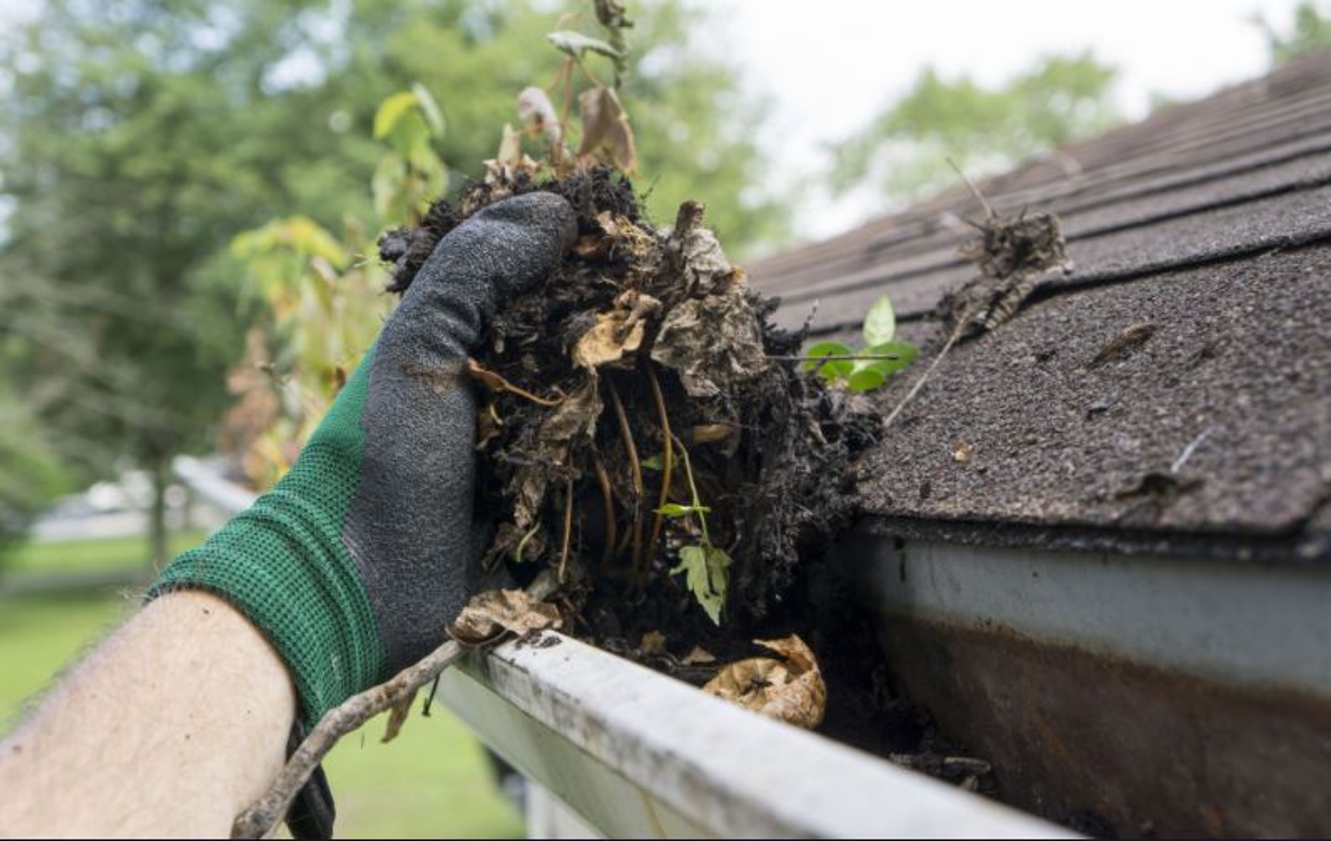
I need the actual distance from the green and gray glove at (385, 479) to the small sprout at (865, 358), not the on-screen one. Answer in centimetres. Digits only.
17.5
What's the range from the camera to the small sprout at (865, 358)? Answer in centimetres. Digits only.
47.3
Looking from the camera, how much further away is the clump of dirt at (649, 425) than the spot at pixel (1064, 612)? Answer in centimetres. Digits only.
9.4
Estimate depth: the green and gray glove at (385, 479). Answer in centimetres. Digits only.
42.7
